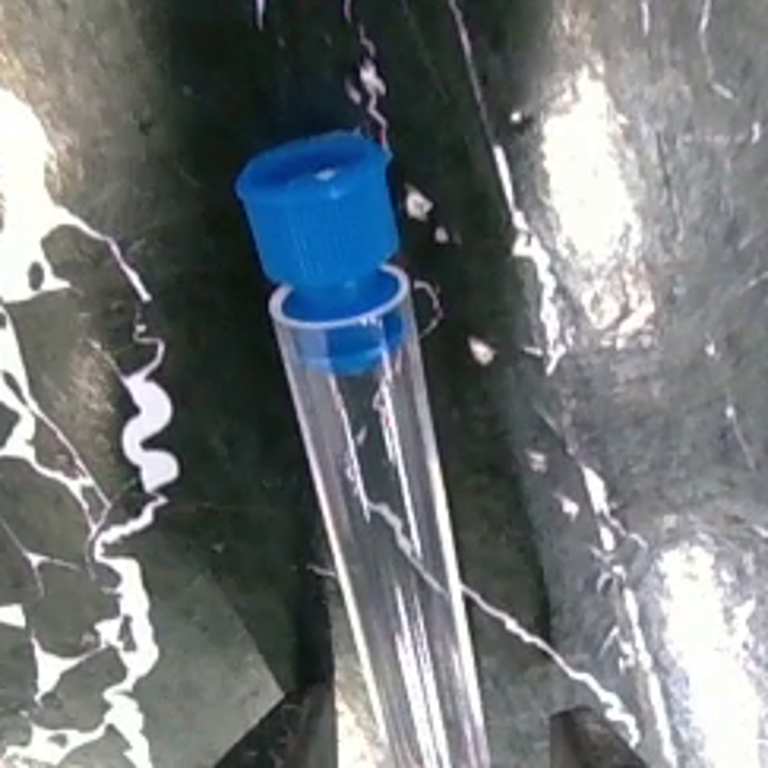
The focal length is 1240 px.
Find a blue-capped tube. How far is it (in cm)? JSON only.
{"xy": [317, 197], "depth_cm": 10.4}
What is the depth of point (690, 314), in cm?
12.7
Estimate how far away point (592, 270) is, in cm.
12.3
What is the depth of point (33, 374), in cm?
12.2
